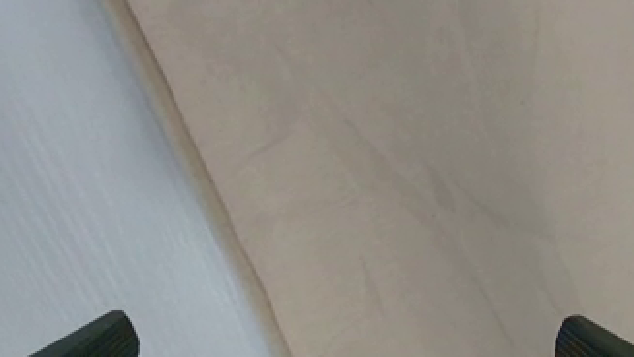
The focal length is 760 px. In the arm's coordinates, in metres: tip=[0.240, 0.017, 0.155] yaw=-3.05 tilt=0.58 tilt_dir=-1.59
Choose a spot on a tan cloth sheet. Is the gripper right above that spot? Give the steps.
Tan cloth sheet: pixel (524, 45)
Going straight down, the gripper lands at: (319, 182)
Error right in the picture: about 0.076 m
Error up in the picture: about 0.051 m
Picture right, in the arm's axes = (cos(yaw), sin(yaw)) = (cos(-3.05), sin(-3.05)) = (-0.996, -0.091)
Picture up, in the arm's axes = (-sin(yaw), cos(yaw)) = (0.091, -0.996)
Move = error right * picture right + error up * picture up = 0.076 * (-0.996, -0.091) + 0.051 * (0.091, -0.996) = (-0.071, -0.058) m
Target = tip + move = (0.240, 0.017) + (-0.071, -0.058) = (0.169, -0.041) m
Distance to move = sqrt((-0.071)^2 + (-0.058)^2) = 0.092 m
Lined up (within 0.02 m)? 0.092 >= 0.02, so no
